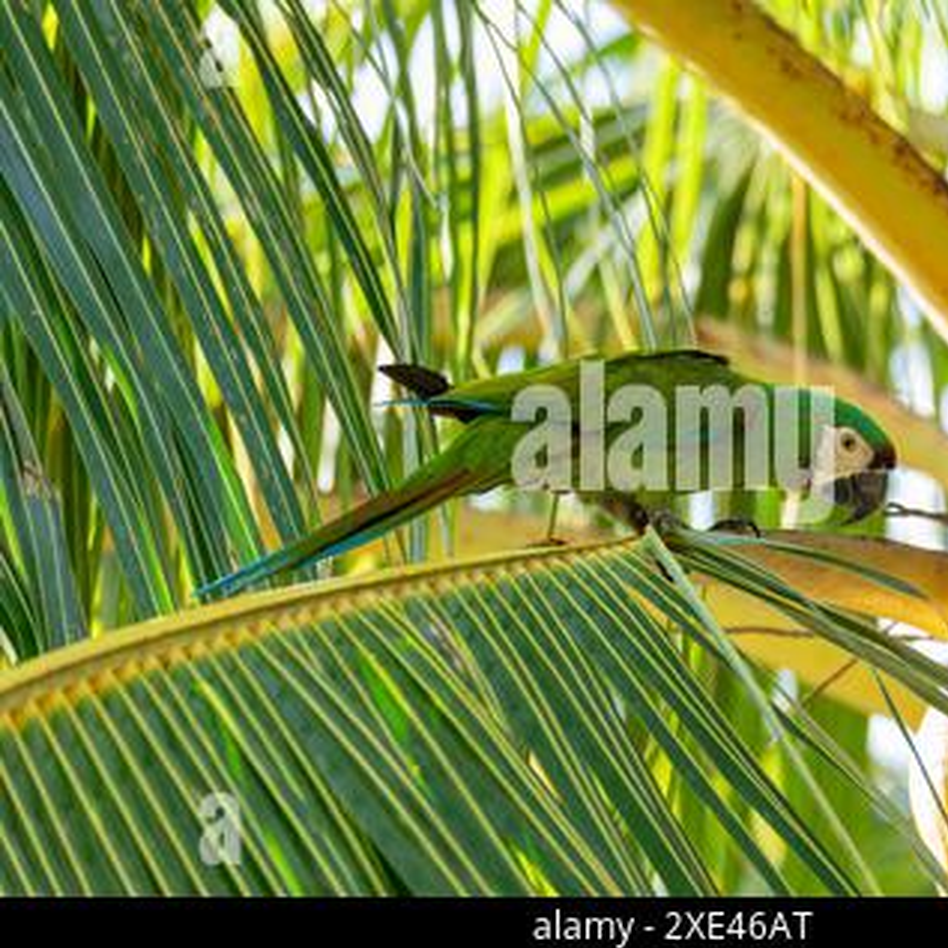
The green parrot at (617, 453) length?
0.42 meters
What's the green parrot at (617, 453)'s width?
0.09 meters
